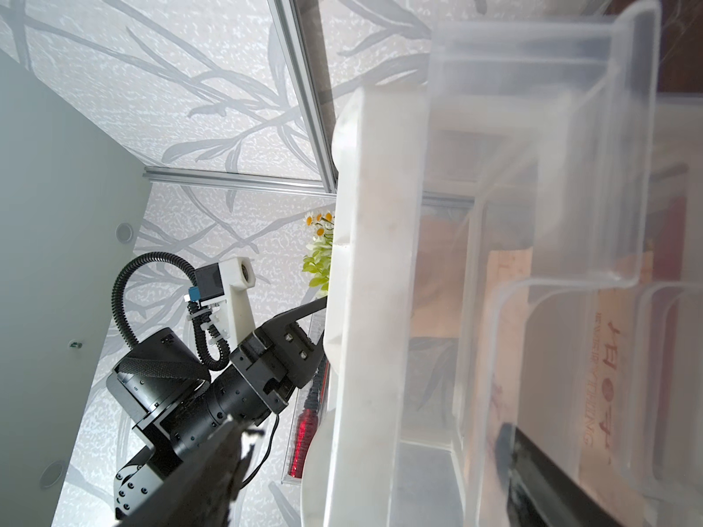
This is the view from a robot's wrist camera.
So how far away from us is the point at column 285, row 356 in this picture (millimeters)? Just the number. 279
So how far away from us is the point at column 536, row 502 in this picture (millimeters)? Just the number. 70
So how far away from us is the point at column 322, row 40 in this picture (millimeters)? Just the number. 456
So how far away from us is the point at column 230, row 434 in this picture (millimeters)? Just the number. 90
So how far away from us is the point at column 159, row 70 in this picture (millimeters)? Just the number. 562
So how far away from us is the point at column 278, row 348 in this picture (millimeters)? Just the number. 279
